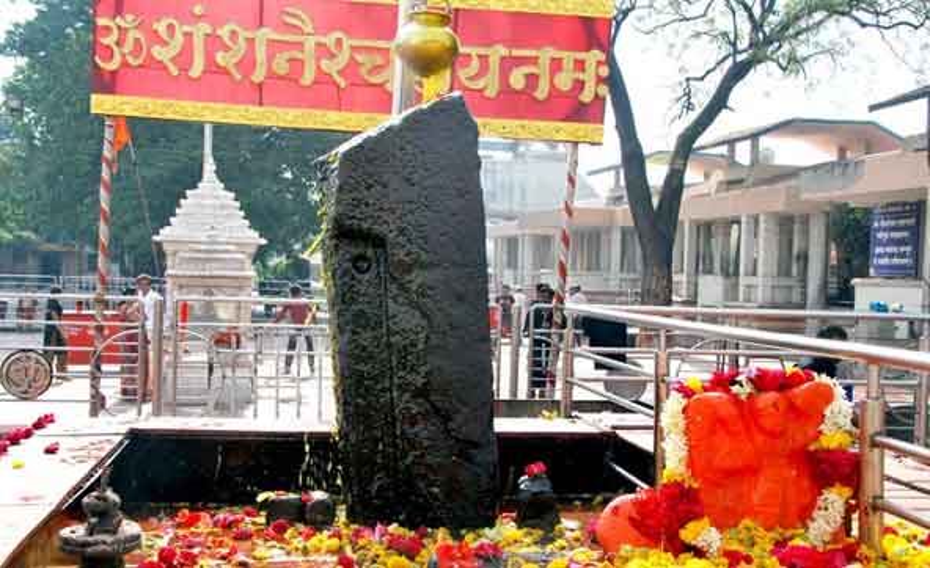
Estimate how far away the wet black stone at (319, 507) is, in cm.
412.1
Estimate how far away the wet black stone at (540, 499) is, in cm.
446.1
